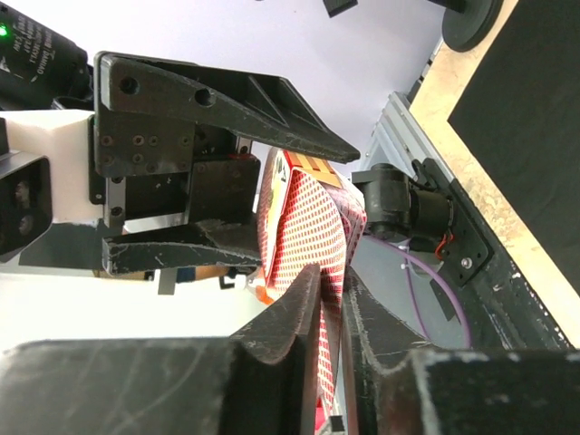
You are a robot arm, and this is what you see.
Input: Can you tell if the surface at <269, 271> is closer to the camera than the surface at <452, 22>? Reply YES or NO.
Output: YES
Input: Can you tell if the surface at <457, 415> is closer to the camera than the surface at <148, 309>? Reply YES or NO.
Output: YES
Input: Can you tell if the surface at <188, 74> is closer to the camera than the surface at <444, 54>? Reply YES or NO.
Output: YES
Input: How far from the camera would you say the surface at <391, 287> is? Tell me briefly.
Output: About 0.636 m.
Input: How far is the surface at <269, 271> away from the surface at <148, 309>? Tell me briefly.
Output: Roughly 2.788 m.
Input: Measure the straight-line distance from the surface at <444, 54> to the surface at <452, 22>. Tell me briefly.
Output: Straight line: 0.049 m.
